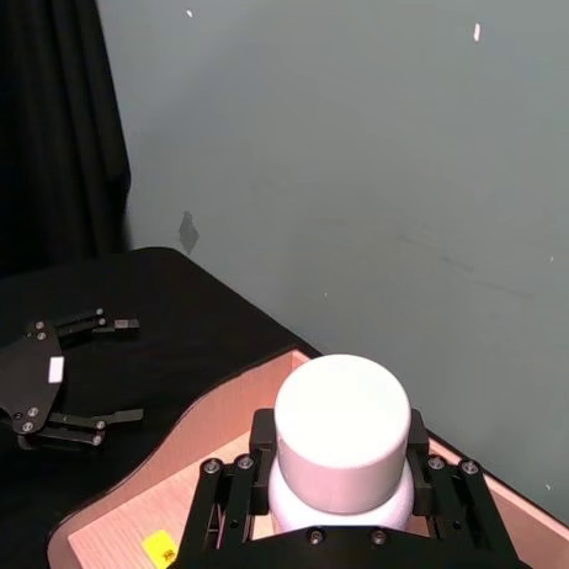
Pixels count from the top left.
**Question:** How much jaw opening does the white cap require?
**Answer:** Just about 3.2 centimeters.

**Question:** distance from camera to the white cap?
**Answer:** 11.9 centimeters, roughly.

